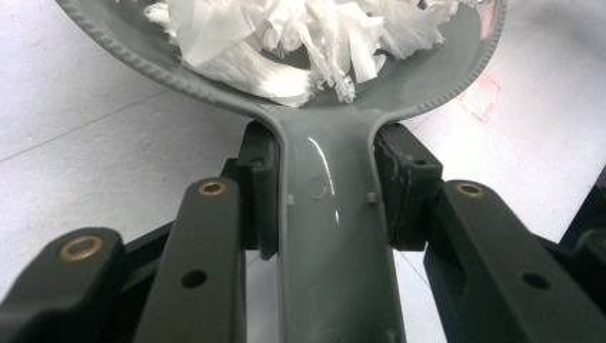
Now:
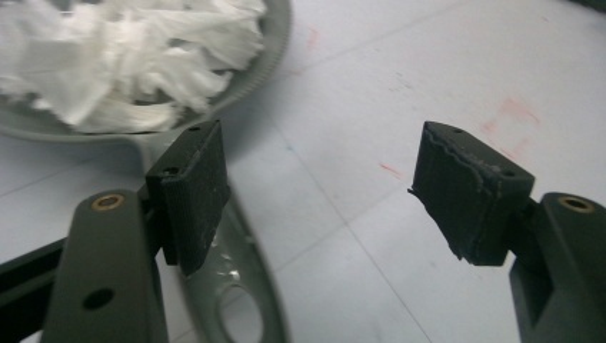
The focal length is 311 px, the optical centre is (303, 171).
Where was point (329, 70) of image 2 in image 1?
hidden
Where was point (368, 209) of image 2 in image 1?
hidden
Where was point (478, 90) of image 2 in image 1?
hidden
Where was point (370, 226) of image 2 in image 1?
hidden
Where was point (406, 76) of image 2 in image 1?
hidden
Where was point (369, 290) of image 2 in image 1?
hidden
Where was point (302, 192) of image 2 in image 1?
hidden
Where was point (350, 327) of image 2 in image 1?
hidden
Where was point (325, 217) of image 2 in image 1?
hidden
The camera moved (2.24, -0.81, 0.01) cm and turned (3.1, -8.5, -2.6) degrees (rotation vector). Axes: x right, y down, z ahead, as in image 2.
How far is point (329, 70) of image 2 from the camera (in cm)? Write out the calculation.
In image 1: hidden, so can't triangulate
Estimated depth ≈ 19.6 cm
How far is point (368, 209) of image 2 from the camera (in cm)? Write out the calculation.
In image 1: hidden, so can't triangulate
Estimated depth ≈ 16.0 cm
